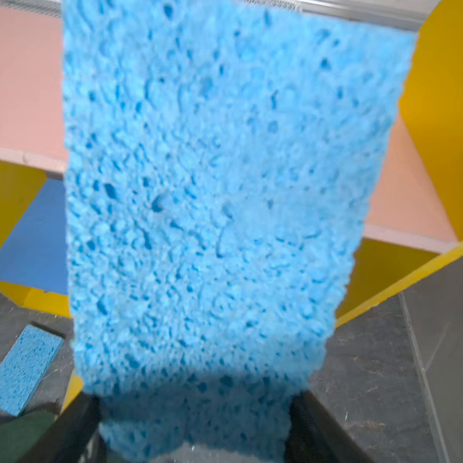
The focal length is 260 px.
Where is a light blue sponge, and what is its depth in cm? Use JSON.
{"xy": [231, 107], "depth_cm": 5.5}
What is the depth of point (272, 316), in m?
0.068
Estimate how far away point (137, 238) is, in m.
0.063
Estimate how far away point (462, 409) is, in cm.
47.7
